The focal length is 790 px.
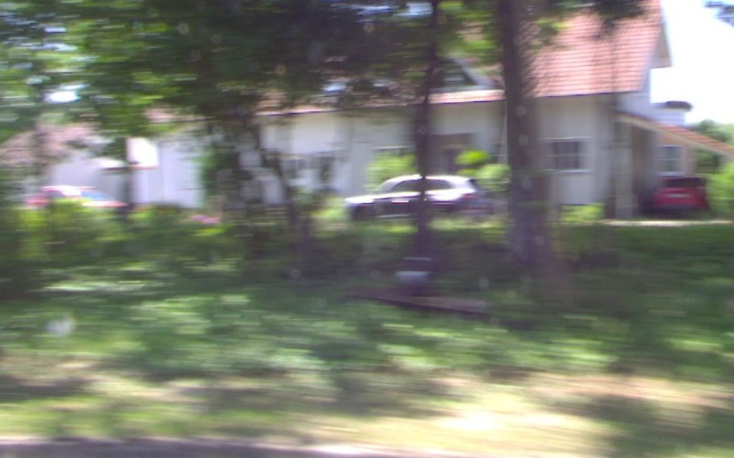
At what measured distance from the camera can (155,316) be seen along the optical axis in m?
8.24

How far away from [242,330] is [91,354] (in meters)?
1.27

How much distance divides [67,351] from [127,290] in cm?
330

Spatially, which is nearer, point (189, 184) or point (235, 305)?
point (235, 305)

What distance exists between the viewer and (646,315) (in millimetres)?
6548

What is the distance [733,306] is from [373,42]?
4.87 m

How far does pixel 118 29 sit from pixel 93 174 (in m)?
28.3

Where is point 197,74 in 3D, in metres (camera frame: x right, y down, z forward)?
(-2.87, -2.56, 13.89)

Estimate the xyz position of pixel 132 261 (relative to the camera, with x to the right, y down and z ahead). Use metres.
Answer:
(-4.18, 0.56, 14.87)

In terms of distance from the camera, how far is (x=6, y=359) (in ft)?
24.3

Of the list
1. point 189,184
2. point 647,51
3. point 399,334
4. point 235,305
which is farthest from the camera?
point 189,184

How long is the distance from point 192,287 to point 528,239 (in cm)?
423

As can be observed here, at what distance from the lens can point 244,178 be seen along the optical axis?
1447 cm

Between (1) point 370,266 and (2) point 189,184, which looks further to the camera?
(2) point 189,184

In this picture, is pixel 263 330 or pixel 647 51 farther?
pixel 647 51

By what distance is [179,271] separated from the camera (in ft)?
42.8

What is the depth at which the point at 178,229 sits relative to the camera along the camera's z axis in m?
19.2

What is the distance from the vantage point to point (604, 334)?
20.4ft

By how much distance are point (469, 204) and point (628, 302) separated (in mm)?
14679

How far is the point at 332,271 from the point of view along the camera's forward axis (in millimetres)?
11194

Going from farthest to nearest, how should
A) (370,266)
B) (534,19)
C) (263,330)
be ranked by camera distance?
(370,266) → (263,330) → (534,19)

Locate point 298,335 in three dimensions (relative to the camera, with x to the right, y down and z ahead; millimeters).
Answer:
(-581, 898, 7051)

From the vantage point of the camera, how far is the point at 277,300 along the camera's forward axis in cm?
853
